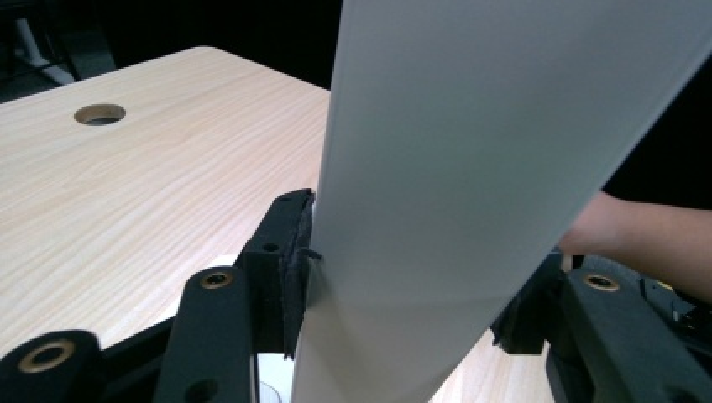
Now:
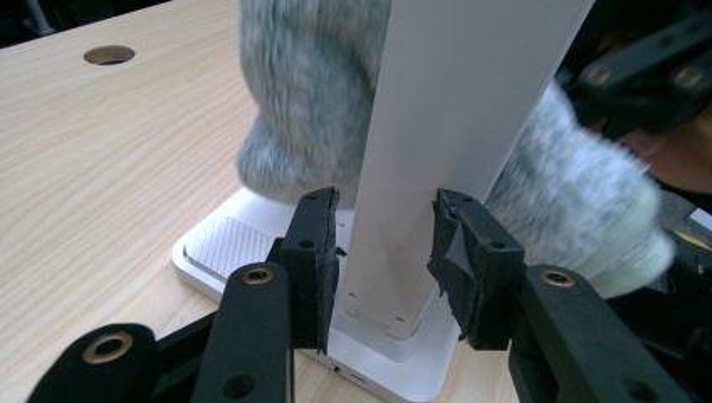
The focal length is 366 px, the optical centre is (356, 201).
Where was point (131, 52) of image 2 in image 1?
[122, 111]
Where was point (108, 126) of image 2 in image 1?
[94, 193]
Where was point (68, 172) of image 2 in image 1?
[49, 245]
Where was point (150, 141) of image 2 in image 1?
[135, 211]
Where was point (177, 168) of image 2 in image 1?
[161, 241]
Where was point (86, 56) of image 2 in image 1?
[76, 115]
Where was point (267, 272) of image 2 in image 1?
on the gripper
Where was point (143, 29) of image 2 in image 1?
[136, 86]
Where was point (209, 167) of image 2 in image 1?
[193, 239]
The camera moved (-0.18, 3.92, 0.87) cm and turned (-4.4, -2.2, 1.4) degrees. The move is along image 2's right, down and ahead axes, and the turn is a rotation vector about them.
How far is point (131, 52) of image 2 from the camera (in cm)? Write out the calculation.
Same point in image 1: (122, 111)
Lens distortion: small
Corrected for the turn = (122, 111) rotated by (4.4, 2.2, -1.4) degrees = (134, 89)
Parallax in y = 89 − 52 = 37 px
Pixels from centre = 89 − 201 = -112 px
Depth = (focal length × move down − pixels from centre × move ahead) ÷ parallax = (366 × 3.92 − (-112) × 0.87) ÷ 37 = (1434.72 − (-97.44)) ÷ 37 = 1532.16 ÷ 37 = 41.4 cm
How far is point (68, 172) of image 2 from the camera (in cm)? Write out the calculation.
Same point in image 1: (49, 245)
Lens distortion: small
Corrected for the turn = (49, 245) rotated by (4.4, 2.2, -1.4) degrees = (75, 223)
Parallax in y = 223 − 172 = 51 px
Pixels from centre = 223 − 201 = 22 px
Depth = (focal length × move down − pixels from centre × move ahead) ÷ parallax = (366 × 3.92 − 22 × 0.87) ÷ 51 = (1434.72 − 19.14) ÷ 51 = 1415.58 ÷ 51 = 27.8 cm
